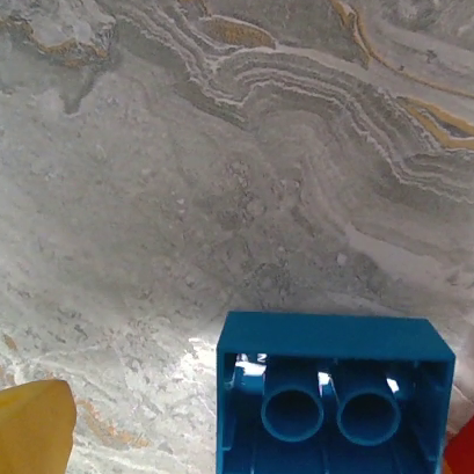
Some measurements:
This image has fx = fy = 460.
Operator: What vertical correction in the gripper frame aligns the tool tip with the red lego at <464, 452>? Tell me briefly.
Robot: Move the gripper 2.6 cm down.
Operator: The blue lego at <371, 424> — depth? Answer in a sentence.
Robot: Looking through the camera, the blue lego at <371, 424> is about 9.8 cm away.
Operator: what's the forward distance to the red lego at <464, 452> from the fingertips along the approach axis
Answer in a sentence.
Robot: In the gripper's forward direction, the gap from the tips to the red lego at <464, 452> measures 1.0 cm.
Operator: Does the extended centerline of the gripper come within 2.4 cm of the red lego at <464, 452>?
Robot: No.
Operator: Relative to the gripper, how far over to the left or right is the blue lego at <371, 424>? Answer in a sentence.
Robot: The TCP must translate sideways to align with the blue lego at <371, 424>, by 2.1 cm to the right.
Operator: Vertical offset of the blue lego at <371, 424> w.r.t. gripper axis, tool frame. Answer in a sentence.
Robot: In the gripper's frame, the blue lego at <371, 424> sits relative to its pointing line, up or down, at 0.8 cm down.
